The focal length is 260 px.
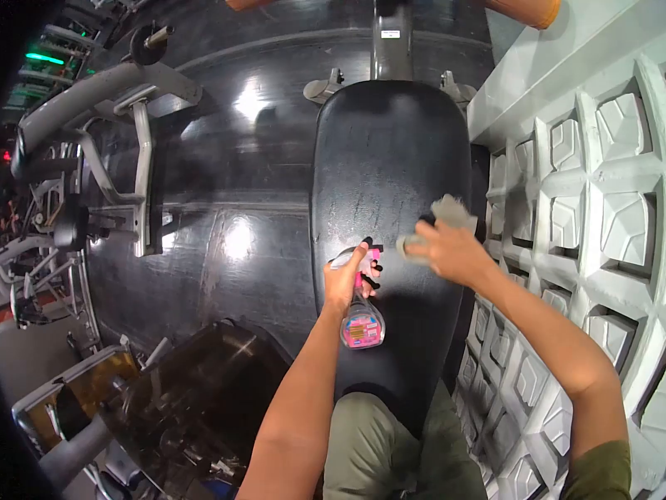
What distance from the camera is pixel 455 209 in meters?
0.41

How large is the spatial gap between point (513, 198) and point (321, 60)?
0.99 meters

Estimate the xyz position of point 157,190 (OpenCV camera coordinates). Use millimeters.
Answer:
(-983, -323, 1151)

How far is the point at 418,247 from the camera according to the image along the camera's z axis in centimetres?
39.5

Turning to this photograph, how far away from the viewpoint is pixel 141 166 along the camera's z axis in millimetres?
1067

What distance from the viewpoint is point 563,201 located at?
39.0cm

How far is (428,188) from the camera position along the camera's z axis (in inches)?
16.59

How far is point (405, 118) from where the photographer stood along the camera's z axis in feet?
1.35

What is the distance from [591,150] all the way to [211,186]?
4.409 feet

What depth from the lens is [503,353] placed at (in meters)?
0.63

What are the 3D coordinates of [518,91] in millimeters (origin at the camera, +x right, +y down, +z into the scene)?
(431, -395, 413)

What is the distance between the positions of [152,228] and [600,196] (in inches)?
69.86

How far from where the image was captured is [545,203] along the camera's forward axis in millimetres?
469

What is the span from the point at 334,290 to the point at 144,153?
1.37 m

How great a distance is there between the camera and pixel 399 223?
1.455 ft

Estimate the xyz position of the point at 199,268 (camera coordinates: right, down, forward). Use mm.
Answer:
(-670, 88, 1155)

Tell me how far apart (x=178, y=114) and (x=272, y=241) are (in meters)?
0.95

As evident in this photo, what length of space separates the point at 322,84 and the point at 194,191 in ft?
2.53
